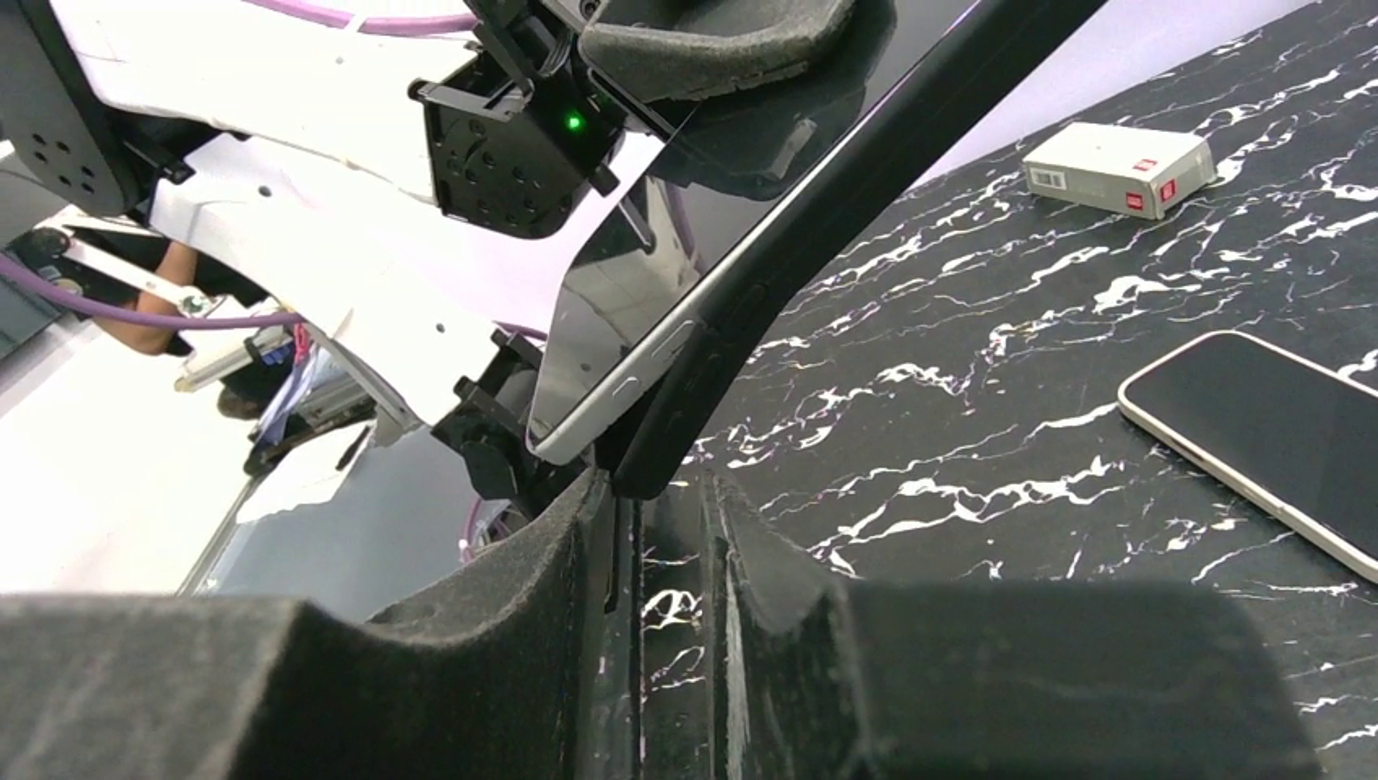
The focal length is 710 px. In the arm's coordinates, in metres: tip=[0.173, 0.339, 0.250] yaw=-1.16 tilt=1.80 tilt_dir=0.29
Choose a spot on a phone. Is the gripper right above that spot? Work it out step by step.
Phone: at (1255, 413)
Where the gripper would land: (653, 480)
Offset right in the picture ≈ 0.216 m
Offset up in the picture ≈ 0.160 m
Picture right, in the arm's axes = (cos(yaw), sin(yaw)) = (cos(-1.16), sin(-1.16)) = (0.399, -0.917)
Picture up, in the arm's axes = (-sin(yaw), cos(yaw)) = (0.917, 0.399)
Move = offset right × picture right + offset up × picture up = 0.216 × (0.399, -0.917) + 0.160 × (0.917, 0.399) = (0.233, -0.134) m
New position = tip + move = (0.173, 0.339) + (0.233, -0.134) = (0.406, 0.205) m
Distance to move = √(0.233² + (-0.134)²) = 0.269 m
Lined up (within 0.02 m)? 0.269 ≥ 0.02, so no
